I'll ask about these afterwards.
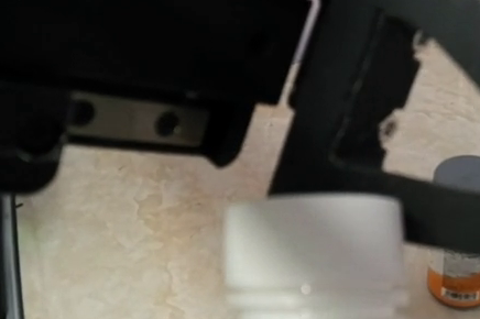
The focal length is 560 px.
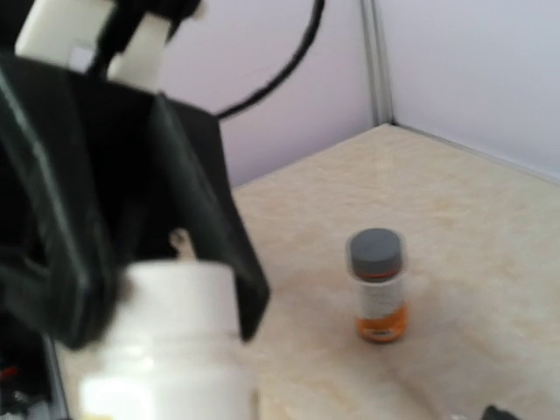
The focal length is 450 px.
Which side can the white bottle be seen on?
left
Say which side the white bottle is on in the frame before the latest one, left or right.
right
